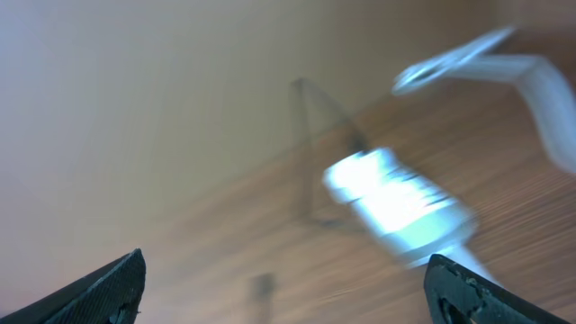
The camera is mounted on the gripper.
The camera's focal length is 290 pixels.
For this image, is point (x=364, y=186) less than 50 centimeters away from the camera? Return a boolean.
True

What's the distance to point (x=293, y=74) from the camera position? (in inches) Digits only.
22.5

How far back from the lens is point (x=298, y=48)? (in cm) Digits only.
55.3

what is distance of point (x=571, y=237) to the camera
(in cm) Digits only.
22.5

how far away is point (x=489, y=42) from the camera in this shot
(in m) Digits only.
0.537

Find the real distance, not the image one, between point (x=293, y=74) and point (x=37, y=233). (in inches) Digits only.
25.7

